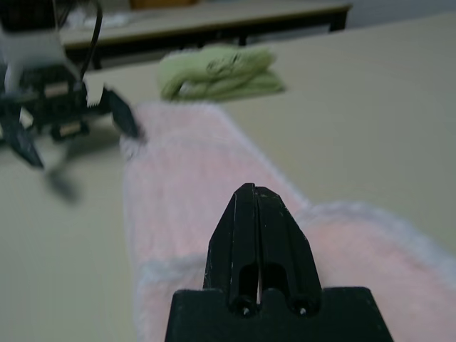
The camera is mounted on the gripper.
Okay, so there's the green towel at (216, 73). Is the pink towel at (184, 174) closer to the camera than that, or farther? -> Closer
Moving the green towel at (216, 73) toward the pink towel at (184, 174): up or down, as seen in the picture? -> Down
